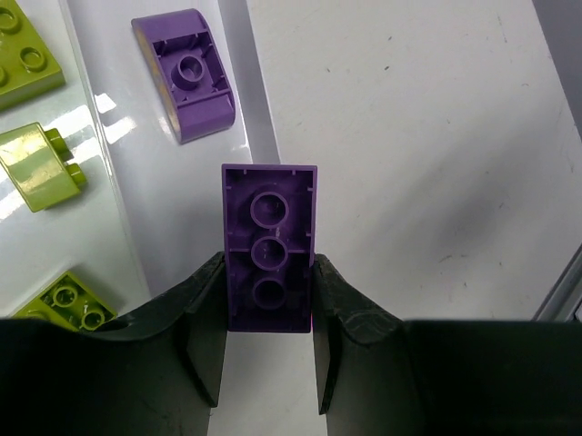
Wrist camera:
- Find the depth of the small green lego at (67, 303).
[A] 10.0 centimeters
[B] 24.9 centimeters
[C] 39.4 centimeters
[D] 15.8 centimeters
- [D] 15.8 centimeters
- need width of the purple brick at (267, 199)
[A] 1.8 centimeters
[B] 3.2 centimeters
- [B] 3.2 centimeters
- Check the length of the purple brick at (267, 199).
[A] 6.3 centimeters
[B] 3.2 centimeters
- [A] 6.3 centimeters
